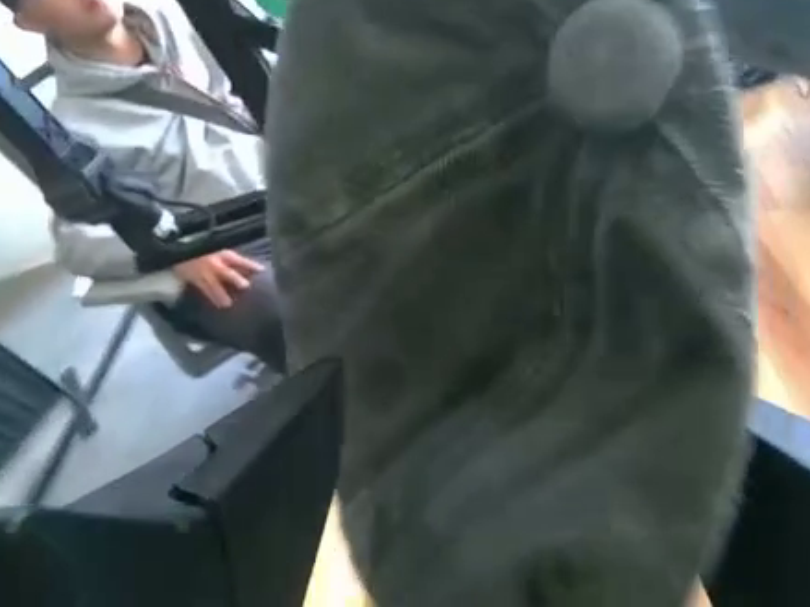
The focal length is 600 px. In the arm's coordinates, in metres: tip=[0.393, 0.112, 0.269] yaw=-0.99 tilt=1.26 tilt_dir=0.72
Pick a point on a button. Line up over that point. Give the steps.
Button: at (615, 56)
Where the gripper would land: (501, 375)
Error right in the image ≈ 0.035 m
Error up in the image ≈ 0.017 m
Image right, in the arm's axes = (cos(yaw), sin(yaw)) = (cos(-0.99), sin(-0.99)) = (0.549, -0.836)
Image up, in the arm's axes = (-sin(yaw), cos(yaw)) = (0.836, 0.549)
Move = error right × image right + error up × image up = 0.035 × (0.549, -0.836) + 0.017 × (0.836, 0.549) = (0.033, -0.020) m
New position = tip + move = (0.393, 0.112) + (0.033, -0.020) = (0.426, 0.092) m
Distance to move = √(0.033² + (-0.020)²) = 0.039 m
Lined up before moving (within 0.02 m)? 0.039 ≥ 0.02, so no
